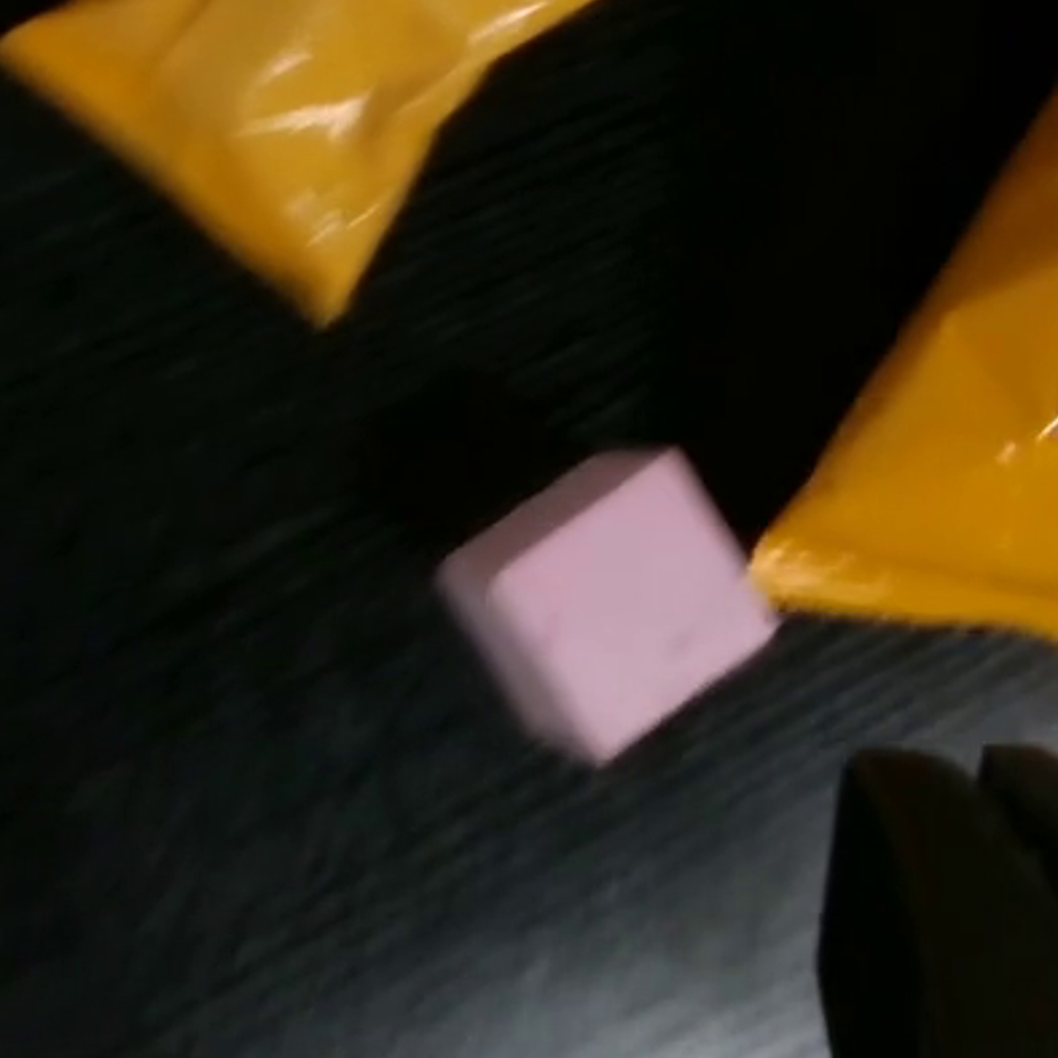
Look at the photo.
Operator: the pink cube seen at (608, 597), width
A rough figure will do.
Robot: 49 mm.
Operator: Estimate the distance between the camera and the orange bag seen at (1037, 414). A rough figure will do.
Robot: 272 mm.
